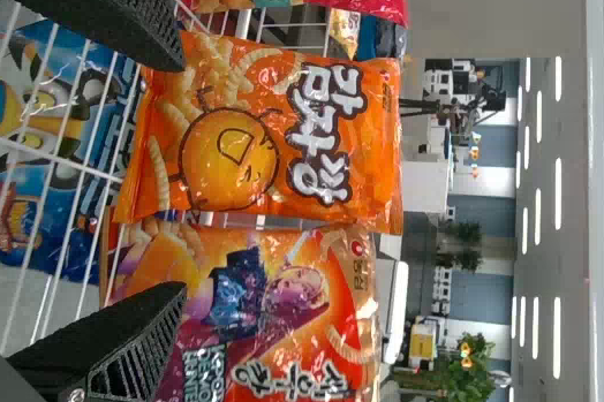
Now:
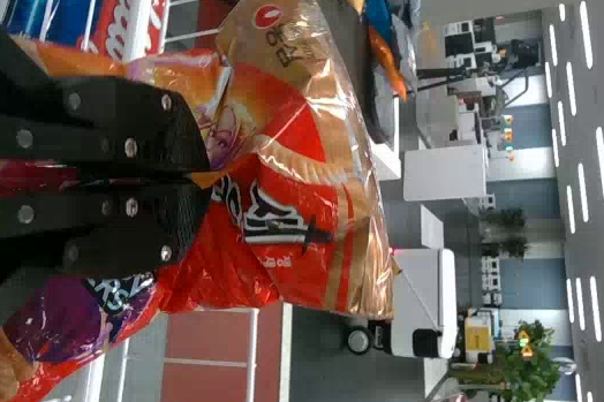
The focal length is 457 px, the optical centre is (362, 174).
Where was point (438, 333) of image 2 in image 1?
[385, 340]
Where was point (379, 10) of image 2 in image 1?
[369, 54]
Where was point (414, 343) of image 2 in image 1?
hidden
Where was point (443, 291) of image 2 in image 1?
[394, 301]
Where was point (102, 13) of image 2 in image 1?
hidden
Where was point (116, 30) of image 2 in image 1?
hidden
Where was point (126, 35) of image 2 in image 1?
hidden
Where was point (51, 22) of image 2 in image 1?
hidden
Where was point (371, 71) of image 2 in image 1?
hidden
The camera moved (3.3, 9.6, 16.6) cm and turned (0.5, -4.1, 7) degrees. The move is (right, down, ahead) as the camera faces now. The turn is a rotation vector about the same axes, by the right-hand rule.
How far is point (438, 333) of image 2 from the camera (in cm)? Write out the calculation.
In image 1: (385, 340)
Lens distortion: small
Without the rotation = (385, 340) rotated by (-0.5, 4.1, -7) degrees = (439, 340)
Parallax in y = 340 - 333 = 7 px, too small to triangulate
Depth by eye ≈ 288.3 cm
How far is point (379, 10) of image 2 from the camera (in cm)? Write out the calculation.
In image 1: (369, 54)
Lens distortion: small
Without the rotation = (369, 54) rotated by (-0.5, 4.1, -7) degrees = (387, 56)
Parallax in y = 56 - 10 = 46 px
Pixels from centre = 56 - 174 = -118 px
Depth = (focal length · move down - pixels from centre · move ahead) / parallax = (457 · 9.6 - (-118) · 16.6) / 46 = (4387.2 - (-1958.8)) / 46 = 6346 / 46 = 138.0 cm
